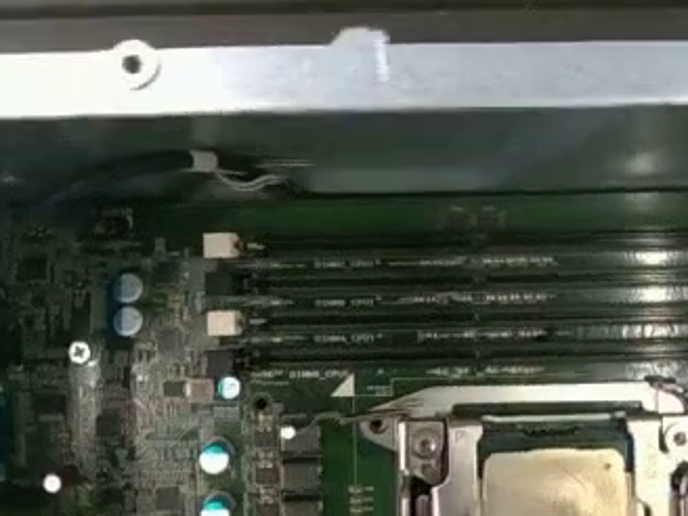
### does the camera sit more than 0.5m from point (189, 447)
nope

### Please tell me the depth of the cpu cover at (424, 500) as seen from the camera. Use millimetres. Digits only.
225

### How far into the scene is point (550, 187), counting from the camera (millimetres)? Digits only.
225

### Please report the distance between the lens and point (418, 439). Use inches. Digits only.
8.8

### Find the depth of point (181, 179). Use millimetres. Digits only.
202

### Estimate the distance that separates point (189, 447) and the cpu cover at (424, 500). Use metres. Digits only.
0.066

